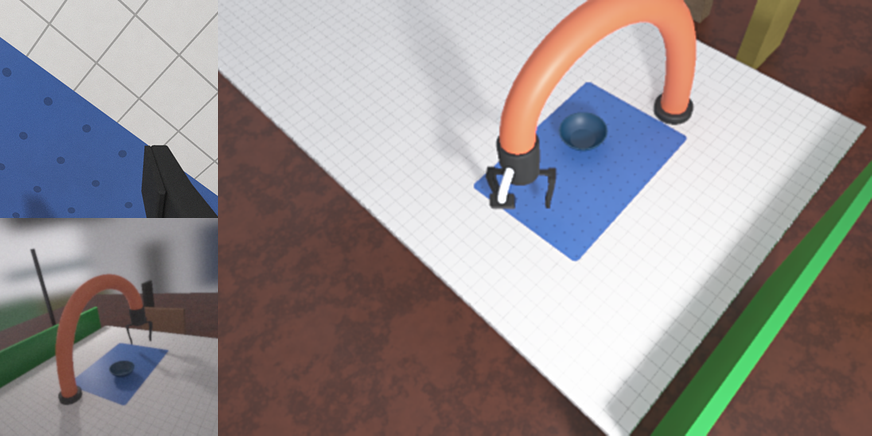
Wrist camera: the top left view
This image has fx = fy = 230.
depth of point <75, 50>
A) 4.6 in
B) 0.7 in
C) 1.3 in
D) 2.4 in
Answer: A
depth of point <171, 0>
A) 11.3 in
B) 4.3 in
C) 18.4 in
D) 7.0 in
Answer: B
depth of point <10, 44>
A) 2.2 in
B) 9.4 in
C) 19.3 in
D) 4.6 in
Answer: D
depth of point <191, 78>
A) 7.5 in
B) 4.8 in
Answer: B
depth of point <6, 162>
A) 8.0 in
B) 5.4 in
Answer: B
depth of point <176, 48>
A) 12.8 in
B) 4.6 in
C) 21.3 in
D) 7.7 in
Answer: B
